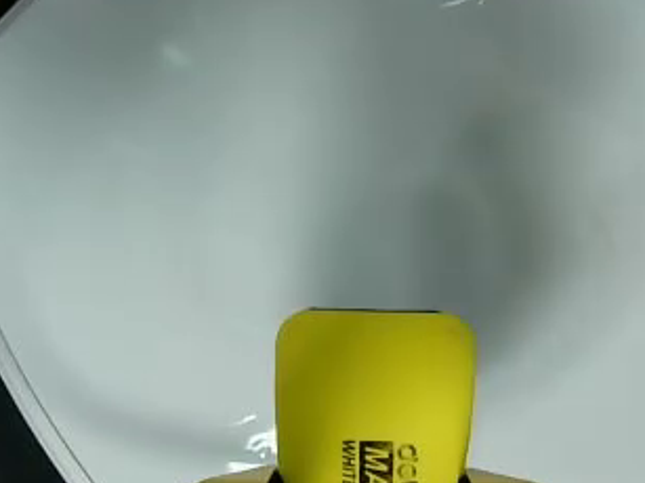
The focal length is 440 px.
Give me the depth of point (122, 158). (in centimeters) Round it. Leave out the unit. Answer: 19
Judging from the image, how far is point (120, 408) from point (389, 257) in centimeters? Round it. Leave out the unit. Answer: 14
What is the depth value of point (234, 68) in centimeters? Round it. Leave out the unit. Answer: 19
